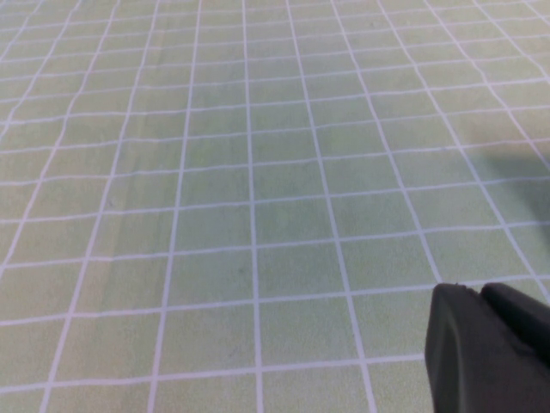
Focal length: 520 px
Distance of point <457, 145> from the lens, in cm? 37.0 centimetres
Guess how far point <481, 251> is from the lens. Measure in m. 0.296 metres
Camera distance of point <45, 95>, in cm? 46.4 centimetres
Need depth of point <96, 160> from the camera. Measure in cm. 38.7 centimetres
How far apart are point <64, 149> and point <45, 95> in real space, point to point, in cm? 9.5 centimetres
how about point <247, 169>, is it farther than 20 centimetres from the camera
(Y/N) Y
